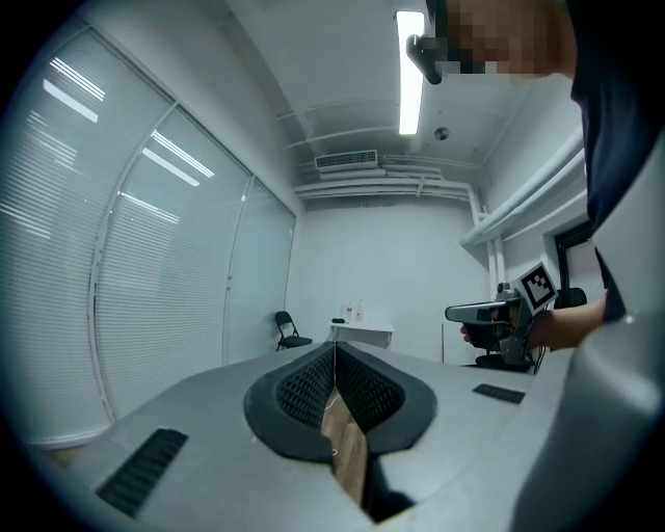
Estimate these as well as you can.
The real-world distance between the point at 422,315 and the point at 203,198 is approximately 3049 mm.
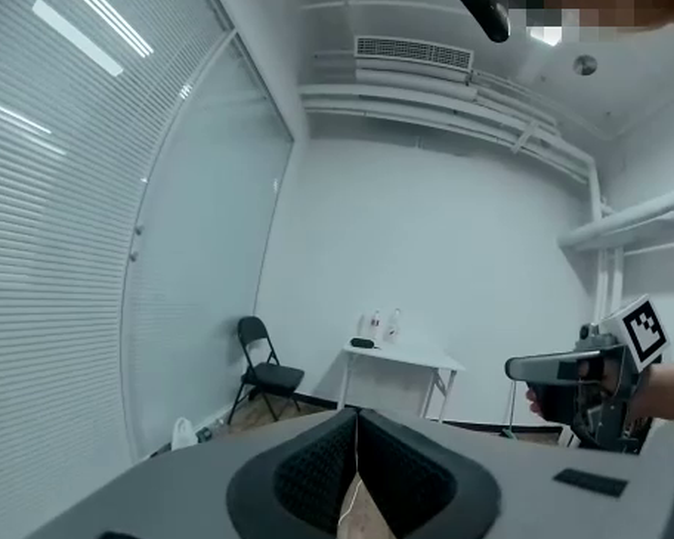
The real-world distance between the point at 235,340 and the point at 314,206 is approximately 1392 mm.
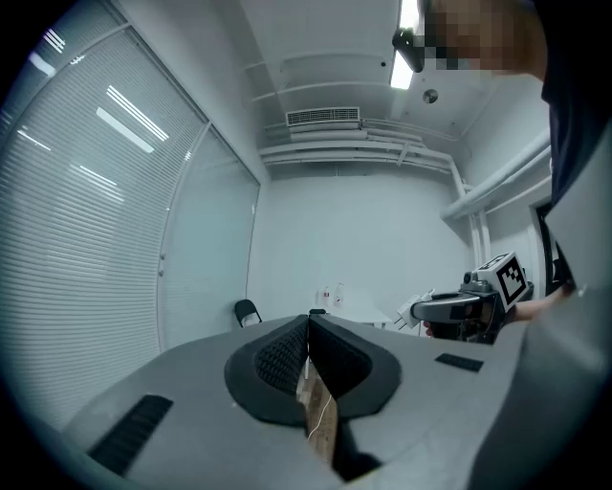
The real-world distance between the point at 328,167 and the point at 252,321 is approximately 2626 mm.
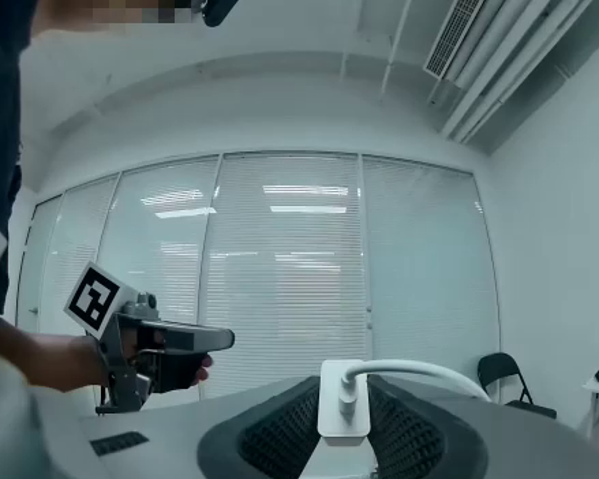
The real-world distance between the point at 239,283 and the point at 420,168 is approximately 1731 mm.
